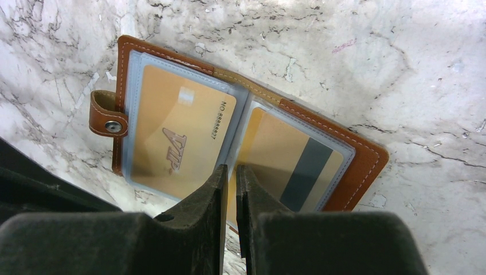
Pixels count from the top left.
Q: gripper pushed 0.04 meters where it points... still short of the gold-toned credit card at column 186, row 110? Reply YES or NO.
A: NO
Q: My fingers vs the gold-toned credit card at column 186, row 110: how far apart, left to right? I need it in m.
A: Close to 0.027 meters to the left.
